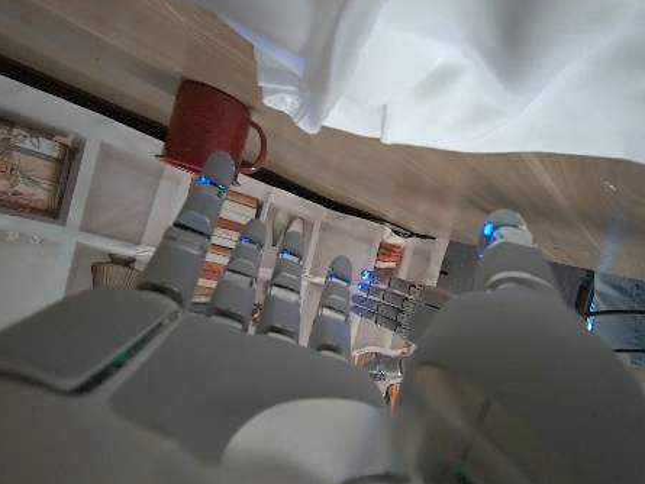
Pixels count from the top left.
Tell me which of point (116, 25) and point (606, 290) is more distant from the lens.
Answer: point (606, 290)
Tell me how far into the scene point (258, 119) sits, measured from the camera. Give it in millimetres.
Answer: 403 mm
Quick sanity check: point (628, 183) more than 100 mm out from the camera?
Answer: yes
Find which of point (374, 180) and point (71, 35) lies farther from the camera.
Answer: point (374, 180)
